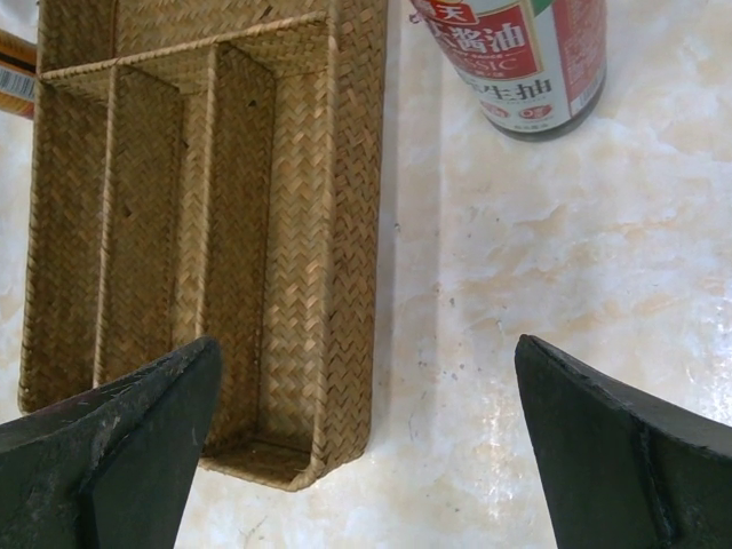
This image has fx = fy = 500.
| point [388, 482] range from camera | 29.9 centimetres |
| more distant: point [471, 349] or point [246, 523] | point [246, 523] |
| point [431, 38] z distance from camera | 29.9 centimetres |
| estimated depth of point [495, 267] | 27.5 centimetres |
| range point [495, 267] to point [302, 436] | 16.6 centimetres |
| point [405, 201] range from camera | 30.2 centimetres |
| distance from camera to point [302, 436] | 32.5 centimetres |
